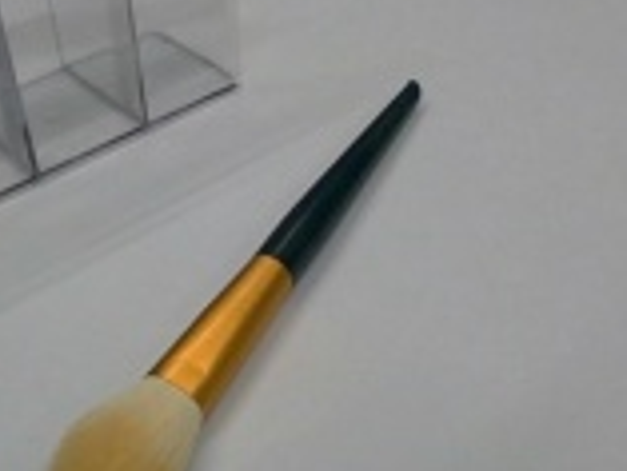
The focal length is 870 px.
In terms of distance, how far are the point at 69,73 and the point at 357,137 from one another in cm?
8.9

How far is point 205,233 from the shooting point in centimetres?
24.6

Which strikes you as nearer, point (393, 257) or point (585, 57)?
point (393, 257)

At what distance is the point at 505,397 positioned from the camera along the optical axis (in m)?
0.201

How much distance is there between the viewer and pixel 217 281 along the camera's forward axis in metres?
0.231

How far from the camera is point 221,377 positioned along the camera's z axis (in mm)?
196

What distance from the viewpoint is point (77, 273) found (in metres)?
0.232

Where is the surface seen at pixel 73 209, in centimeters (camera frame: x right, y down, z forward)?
(-7.2, -0.8, 25.4)

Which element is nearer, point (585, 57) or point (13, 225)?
point (13, 225)

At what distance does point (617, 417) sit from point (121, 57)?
17.0 cm

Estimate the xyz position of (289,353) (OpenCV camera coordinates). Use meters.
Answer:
(-0.006, 0.028, 0.211)

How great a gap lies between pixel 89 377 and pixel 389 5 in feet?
0.713

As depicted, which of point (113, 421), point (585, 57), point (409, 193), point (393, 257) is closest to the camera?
point (113, 421)

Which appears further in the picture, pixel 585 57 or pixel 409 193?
pixel 585 57

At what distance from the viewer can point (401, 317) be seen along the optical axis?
0.724 feet

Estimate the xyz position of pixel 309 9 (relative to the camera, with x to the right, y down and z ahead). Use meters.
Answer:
(-0.002, -0.093, 0.357)

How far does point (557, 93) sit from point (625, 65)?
3.2cm

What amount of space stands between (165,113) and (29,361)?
0.111m

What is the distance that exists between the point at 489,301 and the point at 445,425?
1.66 inches

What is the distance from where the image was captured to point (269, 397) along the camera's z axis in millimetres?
200

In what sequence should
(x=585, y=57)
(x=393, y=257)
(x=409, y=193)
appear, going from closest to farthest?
(x=393, y=257), (x=409, y=193), (x=585, y=57)

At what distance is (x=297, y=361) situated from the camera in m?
0.208

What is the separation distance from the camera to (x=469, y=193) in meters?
0.261
